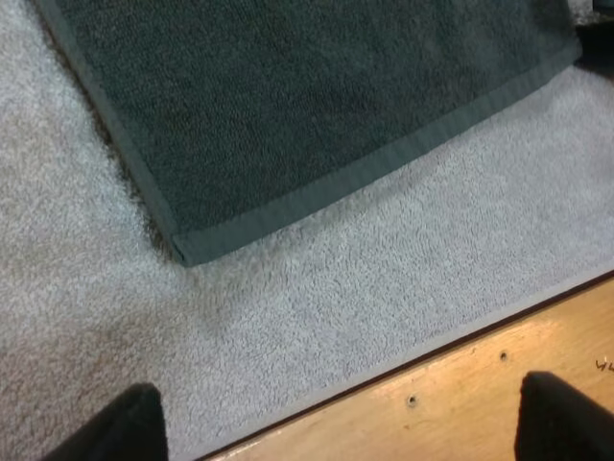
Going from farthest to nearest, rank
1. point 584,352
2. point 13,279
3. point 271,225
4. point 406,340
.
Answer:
point 584,352
point 406,340
point 271,225
point 13,279

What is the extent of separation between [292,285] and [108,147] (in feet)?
0.34

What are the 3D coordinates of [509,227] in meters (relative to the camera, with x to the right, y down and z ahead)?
(0.115, -0.008, 0.355)

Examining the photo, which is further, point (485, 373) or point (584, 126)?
point (584, 126)

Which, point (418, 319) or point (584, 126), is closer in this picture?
point (418, 319)

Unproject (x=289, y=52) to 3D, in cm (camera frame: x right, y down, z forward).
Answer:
(-1.5, -9.2, 28.7)

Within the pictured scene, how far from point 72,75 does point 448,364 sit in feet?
0.78

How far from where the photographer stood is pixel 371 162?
0.31 m

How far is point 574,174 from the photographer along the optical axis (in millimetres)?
381

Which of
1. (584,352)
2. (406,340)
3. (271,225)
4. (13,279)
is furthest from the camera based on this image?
(584,352)

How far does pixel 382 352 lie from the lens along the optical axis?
31.0 centimetres

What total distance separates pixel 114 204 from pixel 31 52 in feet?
0.22

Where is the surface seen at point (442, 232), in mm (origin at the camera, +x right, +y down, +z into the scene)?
(70, -4, 331)

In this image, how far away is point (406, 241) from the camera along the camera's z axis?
320mm

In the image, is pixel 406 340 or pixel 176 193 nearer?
pixel 176 193

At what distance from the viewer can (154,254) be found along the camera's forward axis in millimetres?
257

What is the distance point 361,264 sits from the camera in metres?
0.31

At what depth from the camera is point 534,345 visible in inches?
14.07

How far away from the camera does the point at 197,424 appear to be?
265 millimetres

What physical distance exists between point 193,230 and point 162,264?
0.02 m

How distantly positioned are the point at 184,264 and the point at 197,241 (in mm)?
13

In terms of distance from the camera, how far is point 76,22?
0.24 meters

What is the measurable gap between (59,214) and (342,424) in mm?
165
